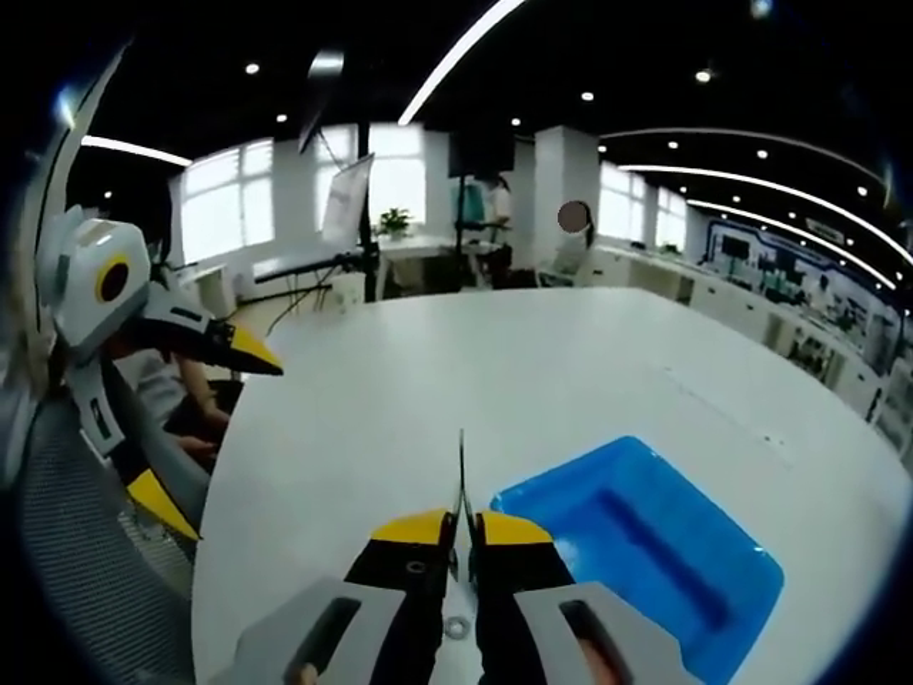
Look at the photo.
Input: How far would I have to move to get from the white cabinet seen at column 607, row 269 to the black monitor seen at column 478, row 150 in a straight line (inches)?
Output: 84.8 inches
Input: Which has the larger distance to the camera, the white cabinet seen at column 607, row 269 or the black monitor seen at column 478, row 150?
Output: The farther one is the white cabinet.
